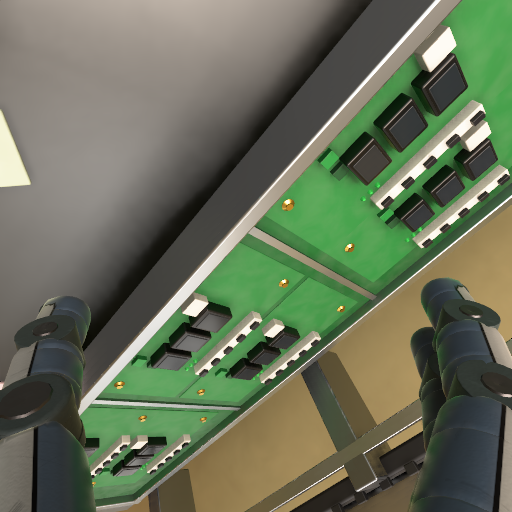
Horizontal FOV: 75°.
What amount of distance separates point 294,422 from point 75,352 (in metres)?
2.010

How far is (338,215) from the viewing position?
18.95 inches

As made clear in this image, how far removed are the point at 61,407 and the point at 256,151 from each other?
399mm

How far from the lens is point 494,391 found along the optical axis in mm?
63

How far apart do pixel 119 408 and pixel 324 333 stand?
0.434 m

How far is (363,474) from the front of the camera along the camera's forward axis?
680 mm

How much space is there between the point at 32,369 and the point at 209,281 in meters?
0.404

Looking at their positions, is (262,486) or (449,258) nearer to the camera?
(449,258)

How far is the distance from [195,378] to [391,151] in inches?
20.92

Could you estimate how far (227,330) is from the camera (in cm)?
58.3

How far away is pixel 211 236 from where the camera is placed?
436 millimetres

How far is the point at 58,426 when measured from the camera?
0.220 ft

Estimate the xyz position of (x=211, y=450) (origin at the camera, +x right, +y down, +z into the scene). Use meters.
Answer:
(-0.297, 1.296, 2.222)

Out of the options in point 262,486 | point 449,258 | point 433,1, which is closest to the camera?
point 433,1

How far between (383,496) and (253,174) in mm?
736

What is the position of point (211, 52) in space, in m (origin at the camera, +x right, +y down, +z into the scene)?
(-0.057, -0.260, 0.426)

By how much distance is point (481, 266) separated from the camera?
4.883 ft

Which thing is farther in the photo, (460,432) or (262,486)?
(262,486)

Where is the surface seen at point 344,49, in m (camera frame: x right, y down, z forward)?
(0.100, -0.233, 0.376)

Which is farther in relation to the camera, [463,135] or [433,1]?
[463,135]

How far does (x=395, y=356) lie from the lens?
161.3 centimetres

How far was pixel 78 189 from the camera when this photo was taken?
0.487m

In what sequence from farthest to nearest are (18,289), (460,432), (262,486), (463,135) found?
1. (262,486)
2. (18,289)
3. (463,135)
4. (460,432)
